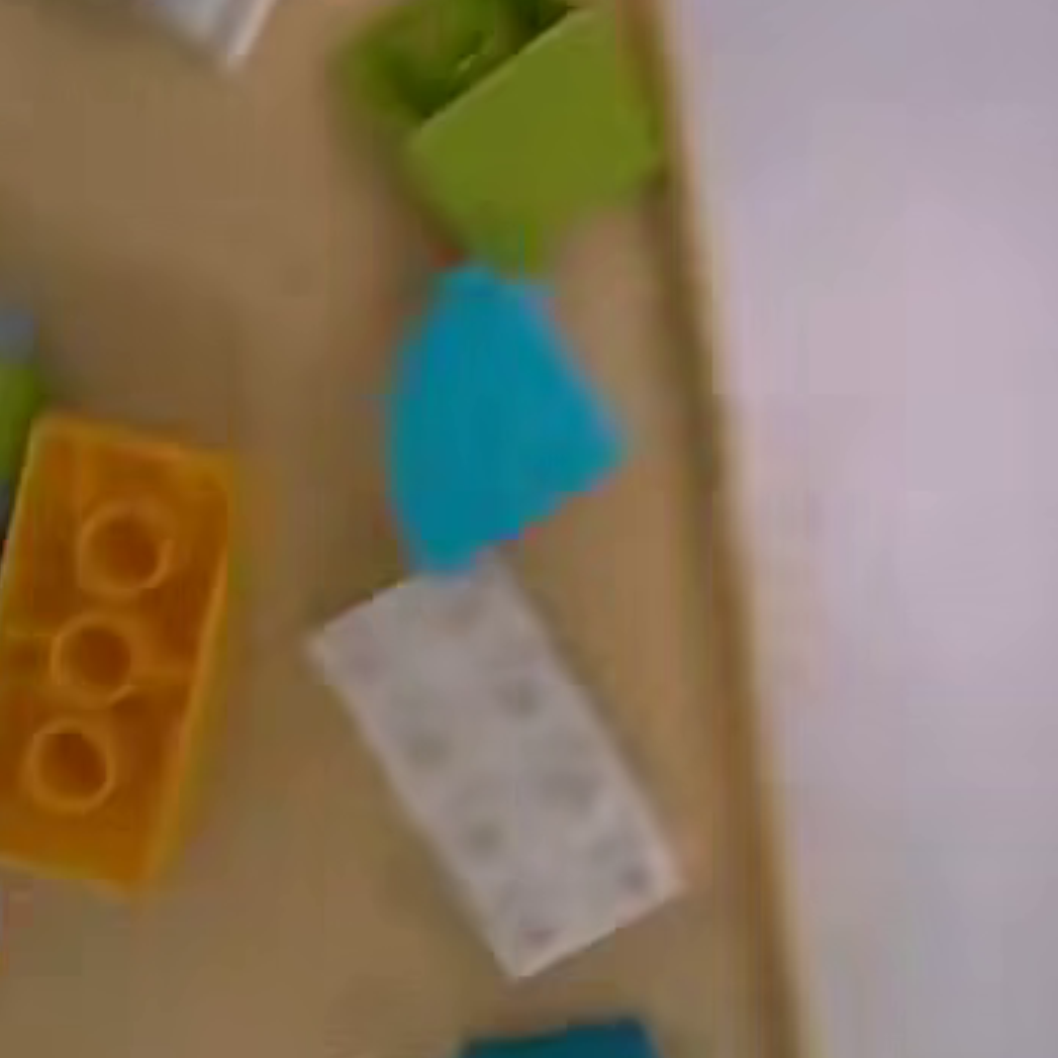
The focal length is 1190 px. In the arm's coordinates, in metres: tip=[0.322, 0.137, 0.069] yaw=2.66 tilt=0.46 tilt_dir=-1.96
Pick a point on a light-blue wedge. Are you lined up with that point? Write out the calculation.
Light-blue wedge: pixel (495, 413)
Spot straight below the gripper: (576, 673)
Error right in the image ≈ -0.010 m
Error up in the image ≈ 0.041 m
Image right, in the arm's axes = (cos(yaw), sin(yaw)) = (cos(2.66), sin(2.66)) = (-0.886, 0.463)
Image up, in the arm's axes = (-sin(yaw), cos(yaw)) = (-0.463, -0.886)
Move = error right * image right + error up * image up = -0.010 * (-0.886, 0.463) + 0.041 * (-0.463, -0.886) = (-0.010, -0.041) m
New position = tip + move = (0.322, 0.137) + (-0.010, -0.041) = (0.312, 0.096) m
Length of the move = sqrt((-0.010)^2 + (-0.041)^2) = 0.042 m
Lined up (within 0.02 m)? 0.042 >= 0.02, so no
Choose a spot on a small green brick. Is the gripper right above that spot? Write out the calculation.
Small green brick: pixel (535, 140)
Spot straight below the gripper: (576, 673)
Error right in the image ≈ -0.005 m
Error up in the image ≈ 0.079 m
Image right, in the arm's axes = (cos(yaw), sin(yaw)) = (cos(2.66), sin(2.66)) = (-0.886, 0.463)
Image up, in the arm's axes = (-sin(yaw), cos(yaw)) = (-0.463, -0.886)
Move = error right * image right + error up * image up = -0.005 * (-0.886, 0.463) + 0.079 * (-0.463, -0.886) = (-0.032, -0.072) m
New position = tip + move = (0.322, 0.137) + (-0.032, -0.072) = (0.290, 0.065) m
Length of the move = sqrt((-0.032)^2 + (-0.072)^2) = 0.079 m
Lined up (within 0.02 m)? 0.079 >= 0.02, so no
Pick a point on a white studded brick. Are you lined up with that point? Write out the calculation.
White studded brick: pixel (495, 762)
Spot straight below the gripper: (576, 673)
Error right in the image ≈ -0.013 m
Error up in the image ≈ -0.014 m
Image right, in the arm's axes = (cos(yaw), sin(yaw)) = (cos(2.66), sin(2.66)) = (-0.886, 0.463)
Image up, in the arm's axes = (-sin(yaw), cos(yaw)) = (-0.463, -0.886)
Move = error right * image right + error up * image up = -0.013 * (-0.886, 0.463) + (-0.014) * (-0.463, -0.886) = (0.018, 0.006) m
New position = tip + move = (0.322, 0.137) + (0.018, 0.006) = (0.340, 0.143) m
Length of the move = sqrt(0.018^2 + 0.006^2) = 0.019 m
Lined up (within 0.02 m)? 0.019 < 0.02, so yes
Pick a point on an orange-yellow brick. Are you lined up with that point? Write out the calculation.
Orange-yellow brick: pixel (98, 653)
Spot straight below the gripper: (576, 673)
Error right in the image ≈ -0.067 m
Error up in the image ≈ 0.008 m
Image right, in the arm's axes = (cos(yaw), sin(yaw)) = (cos(2.66), sin(2.66)) = (-0.886, 0.463)
Image up, in the arm's axes = (-sin(yaw), cos(yaw)) = (-0.463, -0.886)
Move = error right * image right + error up * image up = -0.067 * (-0.886, 0.463) + 0.008 * (-0.463, -0.886) = (0.056, -0.038) m
New position = tip + move = (0.322, 0.137) + (0.056, -0.038) = (0.378, 0.099) m
Length of the move = sqrt(0.056^2 + (-0.038)^2) = 0.068 m
Lined up (within 0.02 m)? 0.068 >= 0.02, so no
